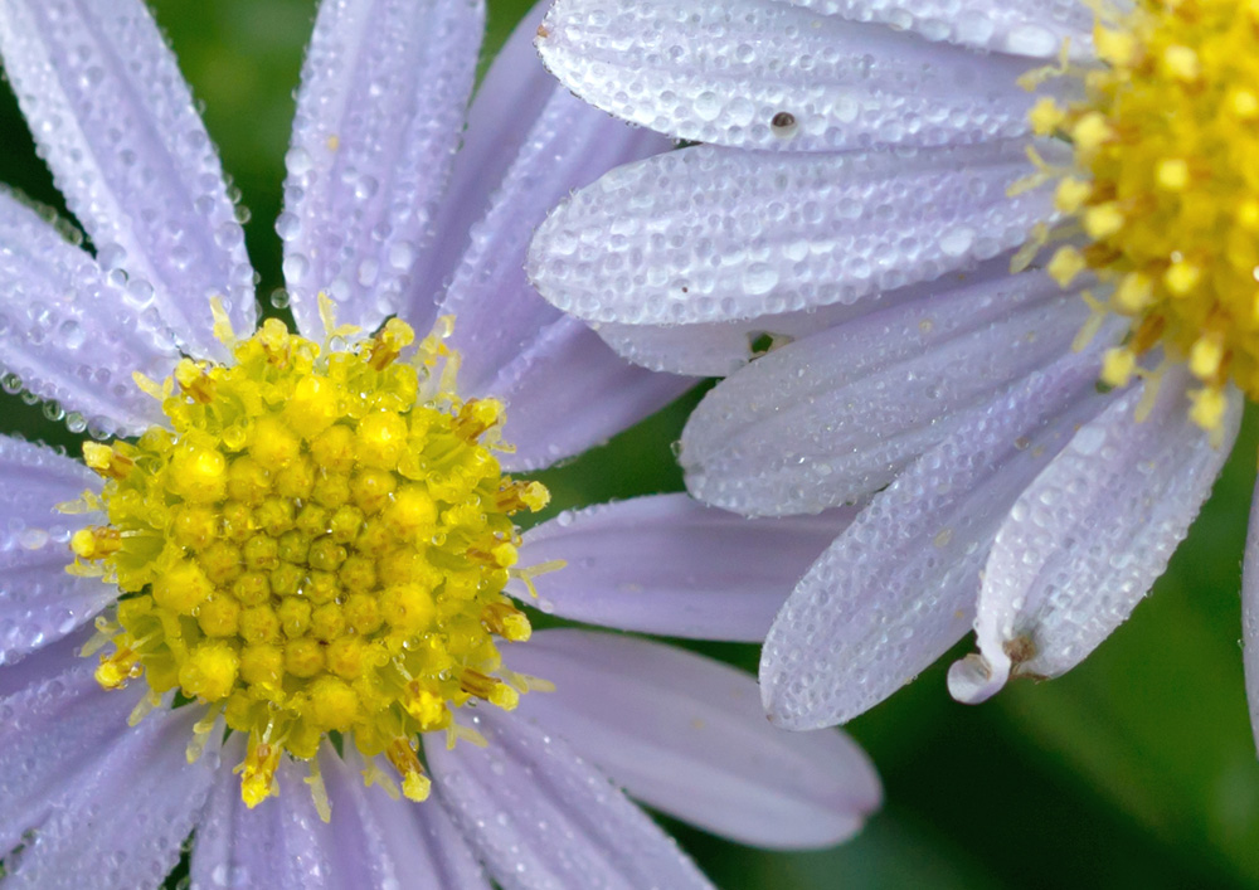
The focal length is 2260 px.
will need to grip the overlapping petal at (774, 232), how wide is it
=> I'd put it at 3 millimetres.
What's the 3D distance the pollen-covered floret at (314, 546) to the overlapping petal at (774, 232)?
=> Approximately 11 millimetres.
Need depth of the overlapping petal at (774, 232) from the camera.
=> 45 millimetres.
